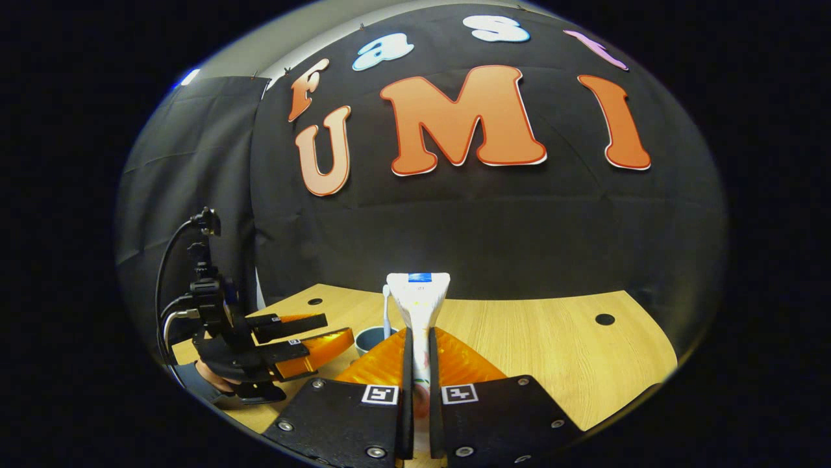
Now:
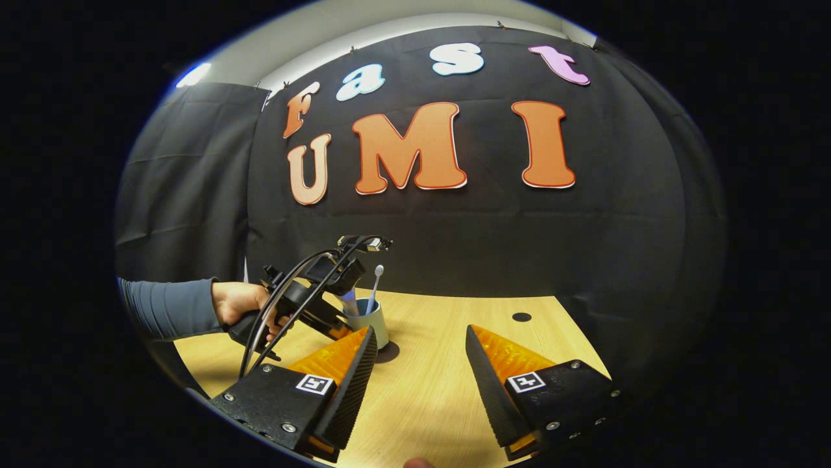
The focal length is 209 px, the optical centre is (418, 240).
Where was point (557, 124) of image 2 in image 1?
[624, 102]
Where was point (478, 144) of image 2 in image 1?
[552, 113]
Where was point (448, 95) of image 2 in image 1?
[500, 61]
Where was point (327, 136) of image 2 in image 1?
[345, 109]
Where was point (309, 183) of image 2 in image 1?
[325, 169]
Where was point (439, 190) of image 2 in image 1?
[511, 167]
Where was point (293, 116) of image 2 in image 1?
[299, 96]
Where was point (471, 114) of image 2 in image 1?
[535, 81]
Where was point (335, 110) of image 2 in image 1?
[353, 81]
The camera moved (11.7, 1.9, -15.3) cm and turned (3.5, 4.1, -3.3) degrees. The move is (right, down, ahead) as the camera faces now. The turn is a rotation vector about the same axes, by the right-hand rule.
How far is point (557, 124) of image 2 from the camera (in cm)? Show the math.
Match in image 1: (624, 102)
Lens distortion: too large to triangulate
Depth ≈ 36.7 cm
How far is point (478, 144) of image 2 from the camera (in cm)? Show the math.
Match in image 1: (552, 113)
Lens distortion: too large to triangulate
Depth ≈ 47.2 cm
